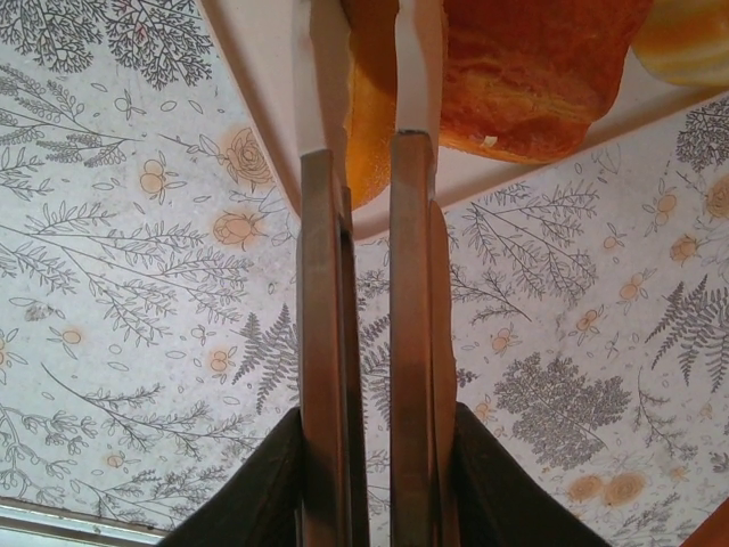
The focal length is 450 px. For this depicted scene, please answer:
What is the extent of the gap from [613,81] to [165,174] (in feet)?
0.696

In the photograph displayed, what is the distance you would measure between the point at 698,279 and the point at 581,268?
0.096 m

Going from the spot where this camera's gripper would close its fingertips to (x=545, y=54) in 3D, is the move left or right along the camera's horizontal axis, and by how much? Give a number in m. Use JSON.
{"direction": "right", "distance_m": 0.072}

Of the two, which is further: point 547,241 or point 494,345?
point 494,345

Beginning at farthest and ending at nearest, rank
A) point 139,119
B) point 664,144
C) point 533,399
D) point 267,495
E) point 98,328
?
point 533,399 → point 664,144 → point 98,328 → point 139,119 → point 267,495

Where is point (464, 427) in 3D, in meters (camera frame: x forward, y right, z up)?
(0.086, 0.019, -0.029)

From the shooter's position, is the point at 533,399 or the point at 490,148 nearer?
the point at 490,148

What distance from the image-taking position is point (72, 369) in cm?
24.5

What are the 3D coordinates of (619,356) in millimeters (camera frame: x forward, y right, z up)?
(318, 183, -57)

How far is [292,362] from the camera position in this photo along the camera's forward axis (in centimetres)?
27.0

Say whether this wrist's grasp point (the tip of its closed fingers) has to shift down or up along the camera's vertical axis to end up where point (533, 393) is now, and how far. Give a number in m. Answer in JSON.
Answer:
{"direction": "down", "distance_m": 0.051}

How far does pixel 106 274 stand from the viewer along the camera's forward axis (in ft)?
0.749

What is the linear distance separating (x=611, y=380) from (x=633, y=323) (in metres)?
0.047

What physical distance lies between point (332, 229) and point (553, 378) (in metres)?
0.278

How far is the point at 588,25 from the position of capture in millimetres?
179

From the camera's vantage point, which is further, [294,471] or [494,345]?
[494,345]

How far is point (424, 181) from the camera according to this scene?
3.42 inches

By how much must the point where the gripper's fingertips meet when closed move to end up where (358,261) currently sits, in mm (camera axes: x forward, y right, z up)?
(156, -6, 41)

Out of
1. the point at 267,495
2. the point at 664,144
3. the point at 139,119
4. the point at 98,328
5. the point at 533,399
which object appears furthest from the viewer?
the point at 533,399

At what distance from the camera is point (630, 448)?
1.184 feet

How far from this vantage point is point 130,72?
7.72 inches

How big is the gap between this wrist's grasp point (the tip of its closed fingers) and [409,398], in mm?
20

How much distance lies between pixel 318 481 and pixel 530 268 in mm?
228

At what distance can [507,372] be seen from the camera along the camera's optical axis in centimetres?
30.4

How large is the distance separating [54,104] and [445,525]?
228 millimetres

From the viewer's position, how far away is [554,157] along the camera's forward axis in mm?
223

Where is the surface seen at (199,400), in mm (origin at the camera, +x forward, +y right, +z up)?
(268, -101, -74)
